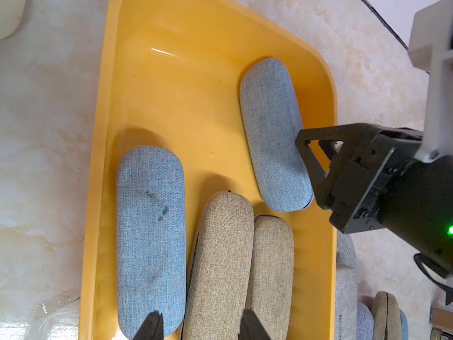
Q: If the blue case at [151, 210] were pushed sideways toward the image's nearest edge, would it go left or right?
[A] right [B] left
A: B
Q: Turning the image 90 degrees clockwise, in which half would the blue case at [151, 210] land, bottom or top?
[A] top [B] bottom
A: A
